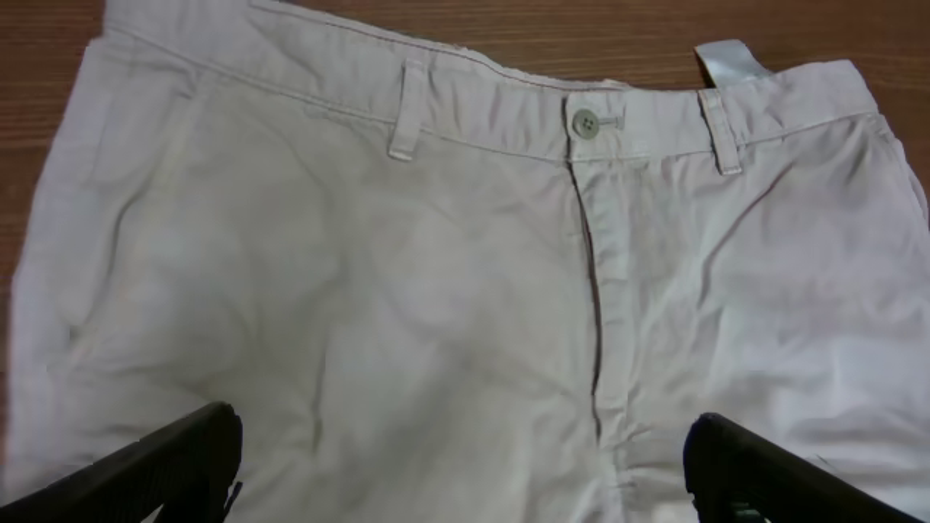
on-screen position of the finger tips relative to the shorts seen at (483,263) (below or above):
Below.
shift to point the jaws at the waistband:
9 cm to the left, 6 cm up.
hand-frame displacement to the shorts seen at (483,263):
1 cm to the right, 4 cm down, 16 cm forward.
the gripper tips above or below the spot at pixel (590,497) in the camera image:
Above.
